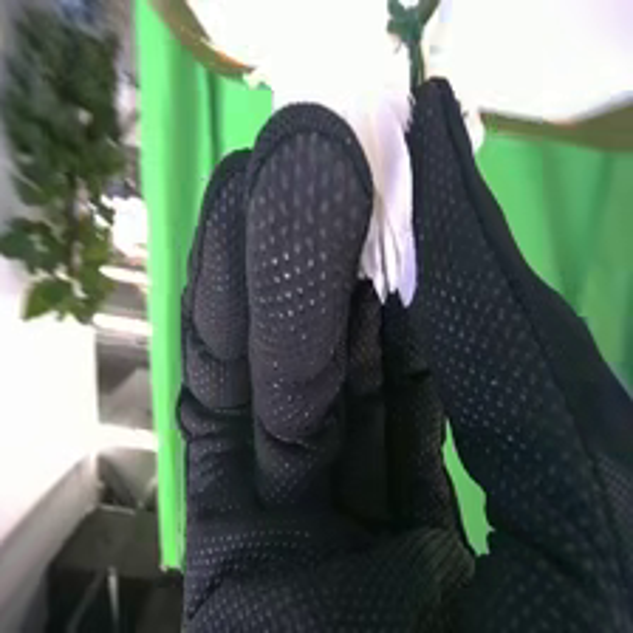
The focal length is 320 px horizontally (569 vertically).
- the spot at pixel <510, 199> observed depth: 4 feet.
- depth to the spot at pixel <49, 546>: 9 feet.
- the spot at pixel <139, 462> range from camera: 12 feet.
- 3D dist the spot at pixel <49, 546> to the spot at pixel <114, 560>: 2 feet.
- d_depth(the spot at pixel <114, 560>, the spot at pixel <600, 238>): 6 feet.
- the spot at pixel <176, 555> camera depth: 4 feet.
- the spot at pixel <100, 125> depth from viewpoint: 9 feet.
